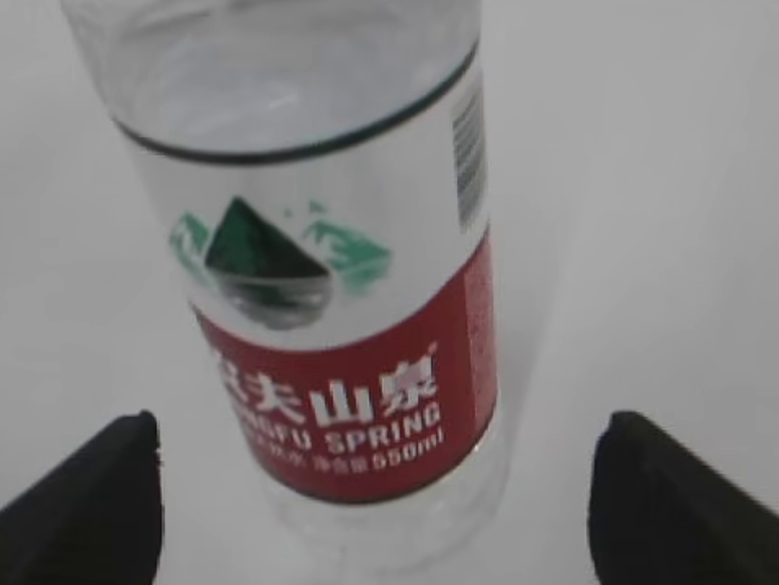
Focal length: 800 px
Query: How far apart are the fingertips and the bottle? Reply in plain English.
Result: Approximately 5.7 cm.
